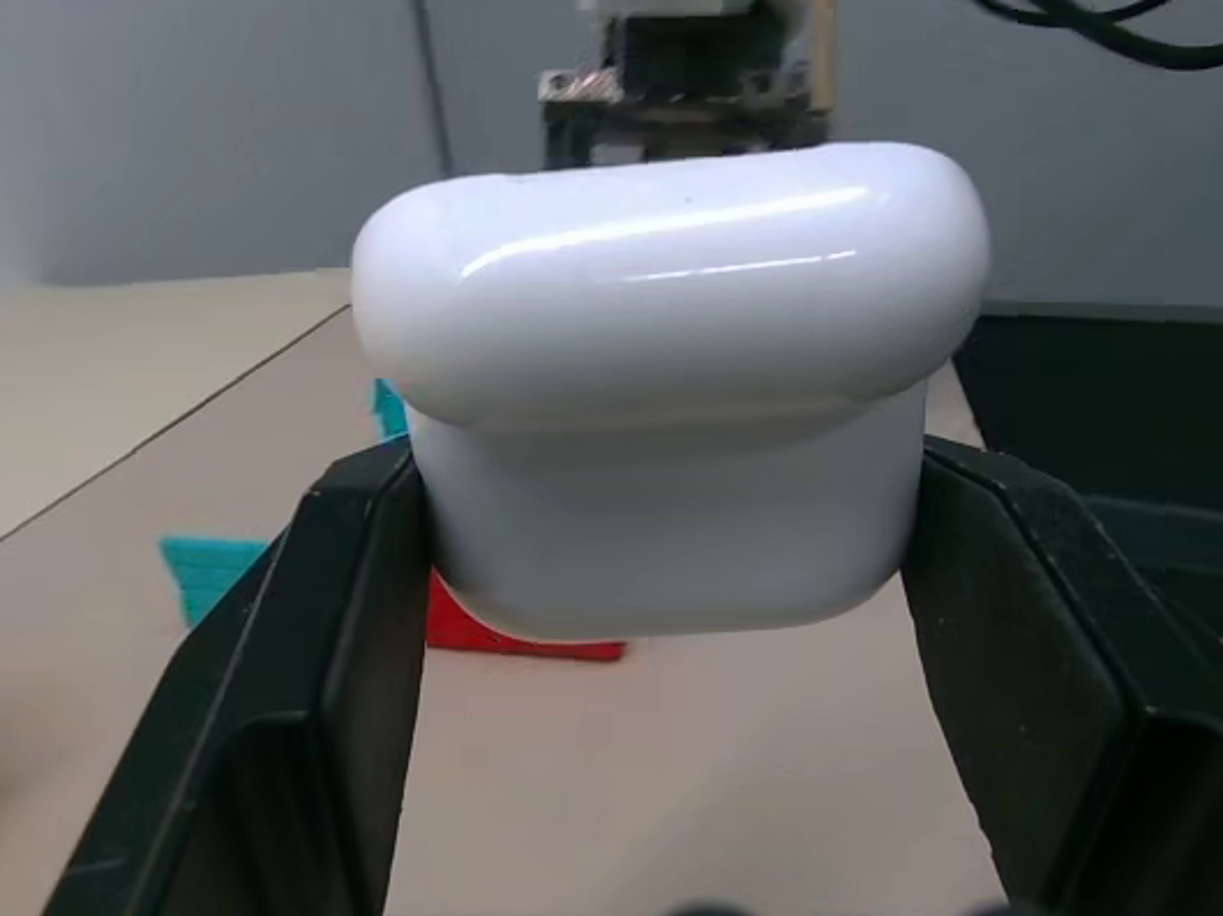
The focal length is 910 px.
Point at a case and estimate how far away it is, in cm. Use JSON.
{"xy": [665, 381], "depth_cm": 7.1}
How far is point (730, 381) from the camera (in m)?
0.07
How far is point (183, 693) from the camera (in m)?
0.06
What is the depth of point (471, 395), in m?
0.07
